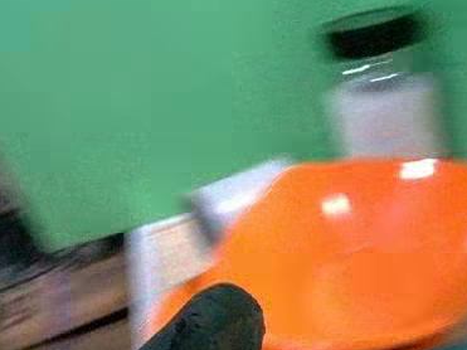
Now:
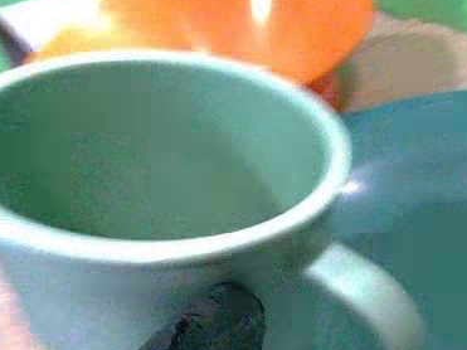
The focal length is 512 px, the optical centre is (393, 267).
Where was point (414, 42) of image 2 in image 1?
out of view
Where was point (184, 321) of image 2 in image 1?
on the gripper
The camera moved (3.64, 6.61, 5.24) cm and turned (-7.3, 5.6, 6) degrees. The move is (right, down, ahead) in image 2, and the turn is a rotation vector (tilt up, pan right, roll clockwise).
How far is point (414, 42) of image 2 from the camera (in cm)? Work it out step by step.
Same point in image 1: out of view, so can't triangulate
Estimated depth ≈ 32.2 cm
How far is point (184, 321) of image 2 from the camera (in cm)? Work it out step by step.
Same point in image 1: it moves with the camera, so can't triangulate
Estimated depth ≈ 7.7 cm
